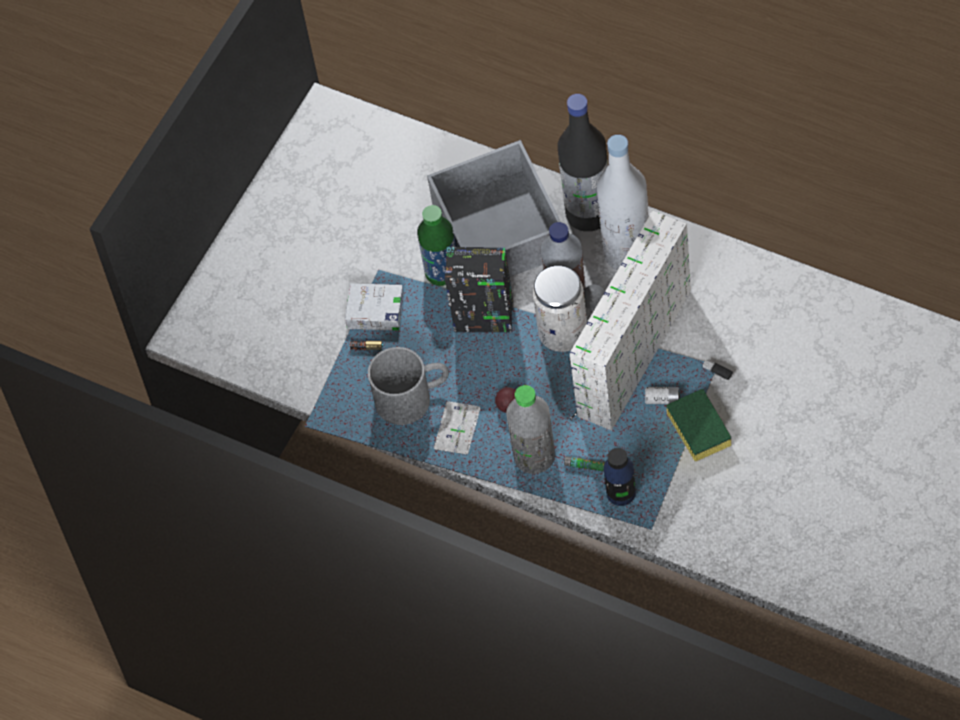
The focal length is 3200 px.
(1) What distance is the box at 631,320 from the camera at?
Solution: approx. 4.78 m
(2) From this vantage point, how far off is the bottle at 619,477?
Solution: approx. 4.76 m
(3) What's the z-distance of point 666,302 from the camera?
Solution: approx. 4.92 m
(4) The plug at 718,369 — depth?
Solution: approx. 4.92 m
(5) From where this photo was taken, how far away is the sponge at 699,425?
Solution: approx. 4.86 m
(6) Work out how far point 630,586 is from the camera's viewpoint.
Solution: approx. 5.57 m
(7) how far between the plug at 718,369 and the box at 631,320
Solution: approx. 0.22 m
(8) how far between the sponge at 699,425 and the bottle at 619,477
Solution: approx. 0.18 m
